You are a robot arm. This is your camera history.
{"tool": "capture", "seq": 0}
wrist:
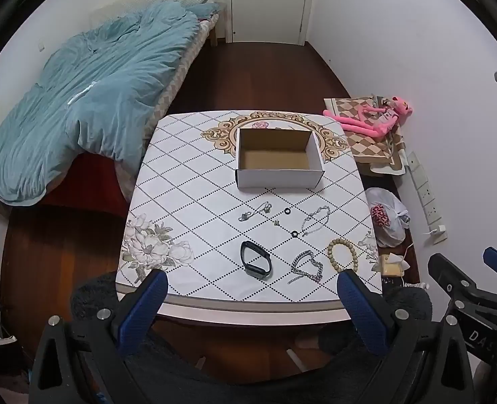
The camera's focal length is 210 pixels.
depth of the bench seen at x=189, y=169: 48.3 centimeters
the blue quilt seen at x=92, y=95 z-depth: 39.4 centimeters
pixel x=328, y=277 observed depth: 37.1 centimeters
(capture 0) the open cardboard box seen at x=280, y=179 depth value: 42.9 centimeters
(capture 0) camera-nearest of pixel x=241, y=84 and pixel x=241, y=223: pixel x=241, y=223
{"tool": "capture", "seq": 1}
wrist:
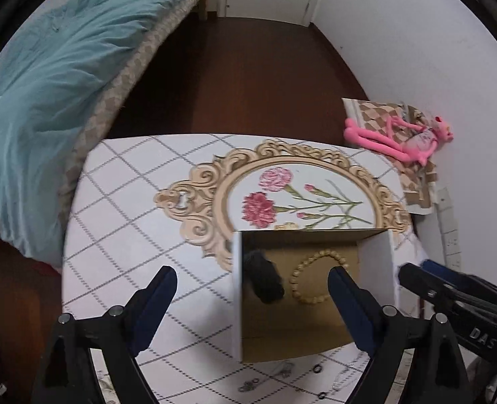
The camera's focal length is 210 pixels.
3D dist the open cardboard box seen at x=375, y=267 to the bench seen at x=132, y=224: 31.7 centimeters
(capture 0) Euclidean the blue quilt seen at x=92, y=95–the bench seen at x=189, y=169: 37.8 centimeters
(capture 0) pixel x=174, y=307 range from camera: 33.9 centimeters
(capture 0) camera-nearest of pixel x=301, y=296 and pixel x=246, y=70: pixel x=301, y=296
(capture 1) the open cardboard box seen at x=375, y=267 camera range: 21.2 centimeters
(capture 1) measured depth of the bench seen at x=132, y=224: 23.9 centimeters
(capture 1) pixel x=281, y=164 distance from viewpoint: 29.5 centimeters
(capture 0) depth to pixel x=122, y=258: 37.5 centimeters
